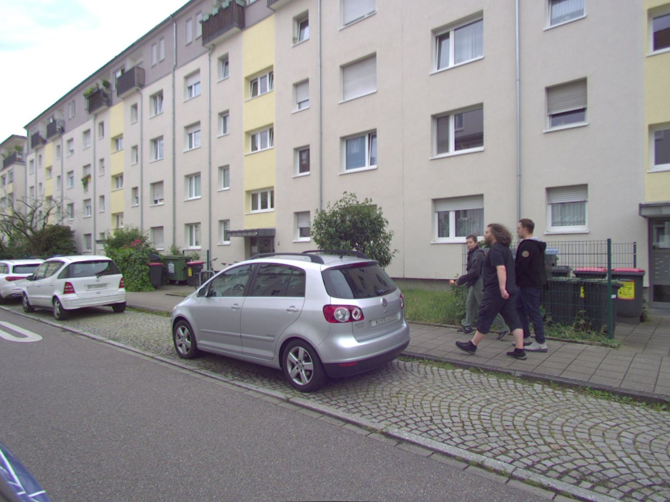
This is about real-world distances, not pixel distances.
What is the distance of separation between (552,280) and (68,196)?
40901 millimetres

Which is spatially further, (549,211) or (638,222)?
(549,211)

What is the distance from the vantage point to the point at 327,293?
15.5ft

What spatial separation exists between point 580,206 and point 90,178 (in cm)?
3444

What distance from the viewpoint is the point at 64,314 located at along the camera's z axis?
34.5ft

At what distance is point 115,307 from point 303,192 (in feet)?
27.9

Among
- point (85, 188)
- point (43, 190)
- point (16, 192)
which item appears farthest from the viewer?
point (16, 192)

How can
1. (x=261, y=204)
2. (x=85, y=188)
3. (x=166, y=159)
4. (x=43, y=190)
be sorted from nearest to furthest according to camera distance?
(x=261, y=204) → (x=166, y=159) → (x=85, y=188) → (x=43, y=190)

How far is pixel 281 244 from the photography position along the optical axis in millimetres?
18452

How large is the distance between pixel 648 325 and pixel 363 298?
640 centimetres

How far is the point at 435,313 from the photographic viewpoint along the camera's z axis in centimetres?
824

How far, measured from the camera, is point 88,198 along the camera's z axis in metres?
33.5

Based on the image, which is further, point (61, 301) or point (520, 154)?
point (520, 154)

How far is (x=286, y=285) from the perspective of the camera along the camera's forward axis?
498 cm

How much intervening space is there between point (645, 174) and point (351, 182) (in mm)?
9020

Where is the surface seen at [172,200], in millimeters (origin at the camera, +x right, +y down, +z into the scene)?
(-9585, -2888, 24645)

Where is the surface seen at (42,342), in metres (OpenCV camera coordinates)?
(-5.46, 1.66, 7.80)

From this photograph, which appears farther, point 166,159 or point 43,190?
point 43,190

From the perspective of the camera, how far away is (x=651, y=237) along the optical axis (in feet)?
33.1

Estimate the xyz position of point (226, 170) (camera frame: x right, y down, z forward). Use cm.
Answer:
(-568, -412, 2180)

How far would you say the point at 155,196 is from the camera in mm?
26580

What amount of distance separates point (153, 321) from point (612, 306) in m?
9.39

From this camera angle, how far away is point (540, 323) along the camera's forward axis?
5873mm
